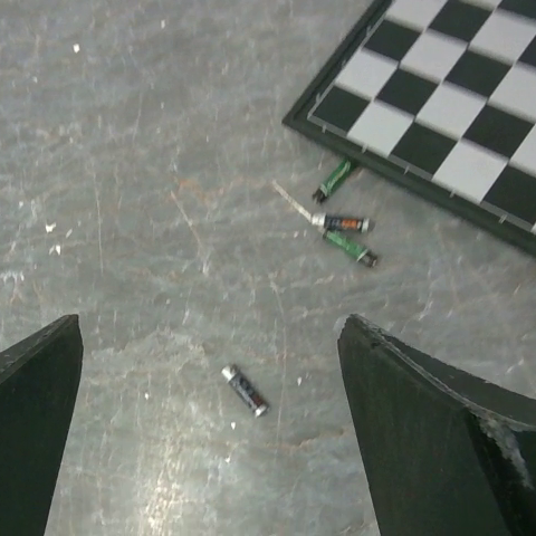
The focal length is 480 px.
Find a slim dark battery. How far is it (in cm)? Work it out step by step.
Position in the image: (239, 382)
Edges: (226, 367), (263, 412)
Size in the image = √((263 − 226)² + (412 − 367)²) = 58 px
Physical size ≈ 4.1 cm
Distance from the camera = focal length × physical size / size in the image = 480 × 4.1 / 58 = 33.9 cm
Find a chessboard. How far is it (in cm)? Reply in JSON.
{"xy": [508, 103], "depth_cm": 33.9}
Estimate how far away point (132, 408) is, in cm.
37.4
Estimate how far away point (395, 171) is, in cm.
34.9
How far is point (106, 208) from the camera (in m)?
0.43
